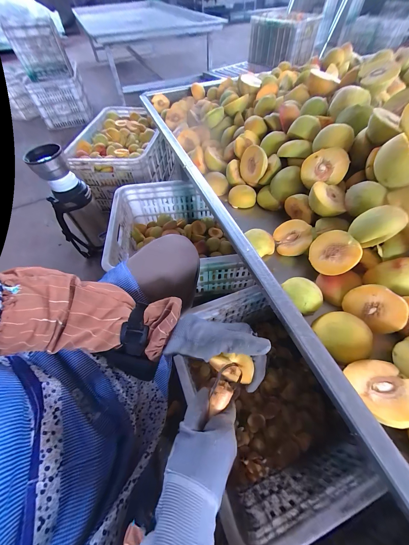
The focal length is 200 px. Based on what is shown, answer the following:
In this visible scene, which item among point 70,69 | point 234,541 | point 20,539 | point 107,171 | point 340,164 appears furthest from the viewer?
point 70,69

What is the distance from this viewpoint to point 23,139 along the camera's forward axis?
1465 millimetres

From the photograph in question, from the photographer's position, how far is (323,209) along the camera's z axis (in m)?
0.309

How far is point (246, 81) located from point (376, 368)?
0.694 metres

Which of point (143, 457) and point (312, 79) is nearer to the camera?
point (143, 457)

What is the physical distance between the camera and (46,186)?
0.994 meters

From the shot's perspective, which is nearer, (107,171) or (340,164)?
(340,164)

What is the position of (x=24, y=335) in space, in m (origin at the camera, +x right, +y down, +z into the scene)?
(-0.210, 0.073, 0.238)

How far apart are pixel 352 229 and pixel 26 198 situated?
1.276m

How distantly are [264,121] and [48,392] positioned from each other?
60.4 cm

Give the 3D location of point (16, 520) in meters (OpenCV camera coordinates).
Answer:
(-0.171, 0.227, 0.186)

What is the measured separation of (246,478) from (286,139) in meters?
0.709

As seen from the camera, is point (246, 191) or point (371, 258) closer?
point (371, 258)

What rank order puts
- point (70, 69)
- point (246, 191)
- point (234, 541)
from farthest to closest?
point (70, 69) → point (246, 191) → point (234, 541)

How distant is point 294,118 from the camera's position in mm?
405

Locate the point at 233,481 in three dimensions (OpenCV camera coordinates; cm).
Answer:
(6.0, 43.3, 42.2)

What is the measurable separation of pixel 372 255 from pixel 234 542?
411 mm

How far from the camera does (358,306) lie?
10.38 inches

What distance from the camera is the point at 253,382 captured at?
245 mm

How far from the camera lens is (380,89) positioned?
0.398 metres

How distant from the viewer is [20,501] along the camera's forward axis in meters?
0.193

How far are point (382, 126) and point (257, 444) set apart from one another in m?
0.640

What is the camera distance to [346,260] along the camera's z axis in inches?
10.68
